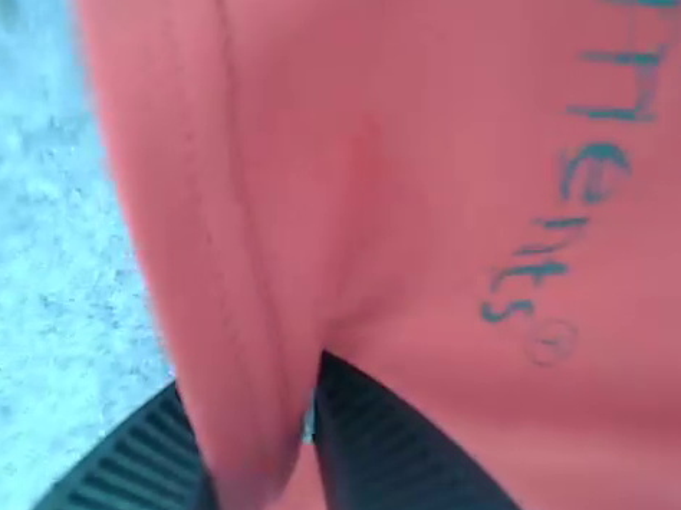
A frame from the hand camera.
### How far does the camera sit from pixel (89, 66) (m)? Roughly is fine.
about 0.10 metres

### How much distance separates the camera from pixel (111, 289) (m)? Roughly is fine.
about 0.13 metres

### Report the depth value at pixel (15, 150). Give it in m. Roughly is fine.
about 0.12 metres

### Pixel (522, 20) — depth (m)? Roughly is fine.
about 0.10 metres

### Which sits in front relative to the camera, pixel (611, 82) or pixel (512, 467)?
pixel (611, 82)

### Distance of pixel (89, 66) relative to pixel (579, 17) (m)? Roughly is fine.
about 0.08 metres

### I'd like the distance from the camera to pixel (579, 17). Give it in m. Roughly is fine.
about 0.10 metres

